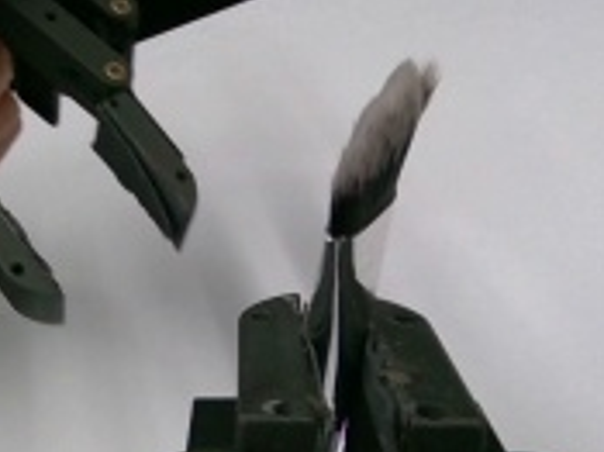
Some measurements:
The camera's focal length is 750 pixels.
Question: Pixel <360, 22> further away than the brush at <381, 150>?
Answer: Yes.

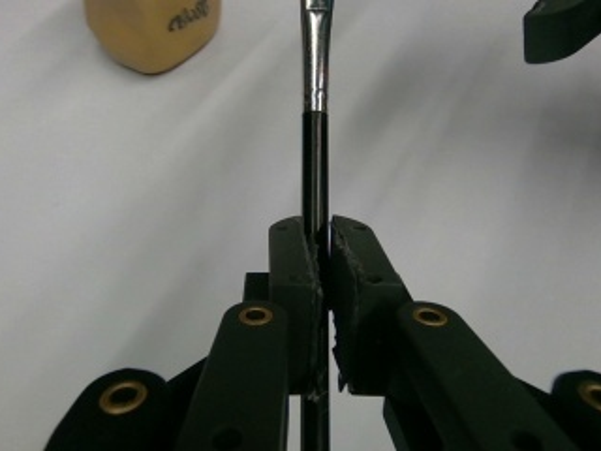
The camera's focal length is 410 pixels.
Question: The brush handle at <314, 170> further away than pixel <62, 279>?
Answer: No.

